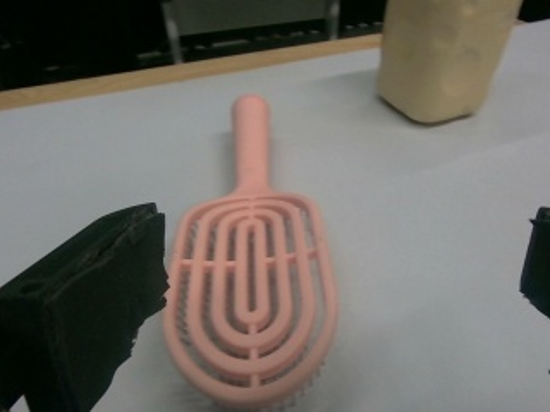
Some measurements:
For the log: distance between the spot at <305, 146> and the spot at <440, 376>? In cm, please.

I get 19.1 centimeters.

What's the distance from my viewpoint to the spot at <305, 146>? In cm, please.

Close to 29.7 centimeters.

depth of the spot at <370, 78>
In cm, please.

The spot at <370, 78> sits about 39.2 centimeters away.

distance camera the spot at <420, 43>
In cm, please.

Looks like 27.8 centimeters.

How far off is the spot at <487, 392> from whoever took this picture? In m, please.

Depth: 0.155 meters.

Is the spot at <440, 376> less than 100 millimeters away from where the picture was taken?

no

